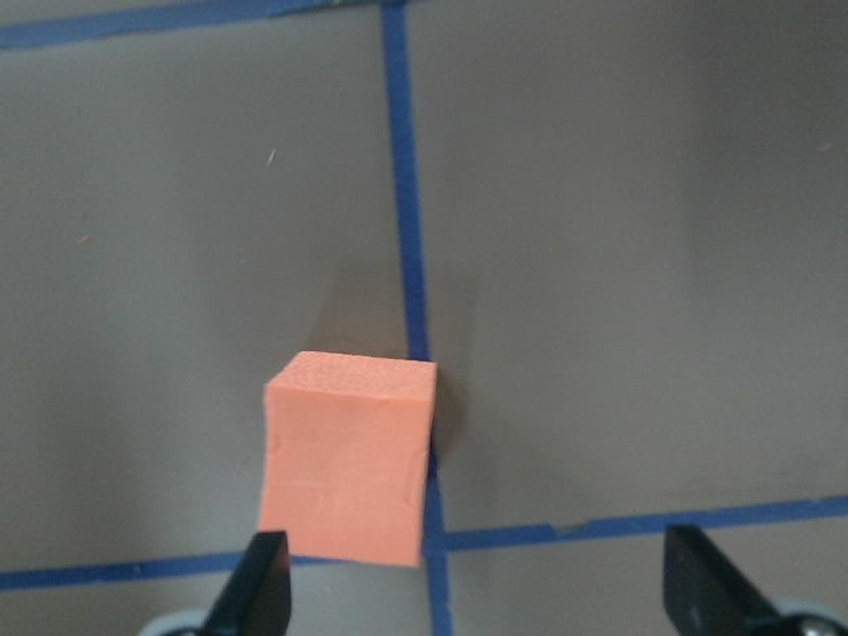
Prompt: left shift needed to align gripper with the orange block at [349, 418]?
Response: yes

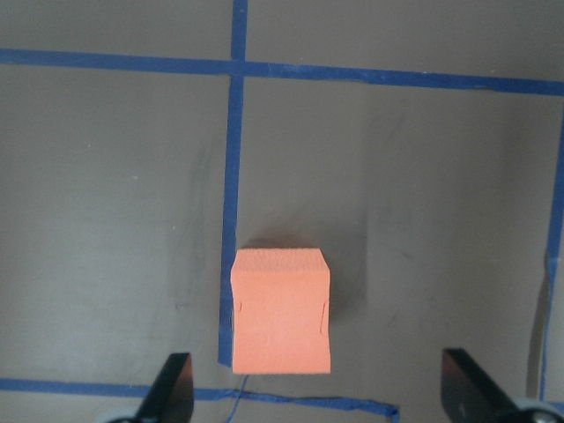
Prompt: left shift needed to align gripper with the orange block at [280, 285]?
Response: yes

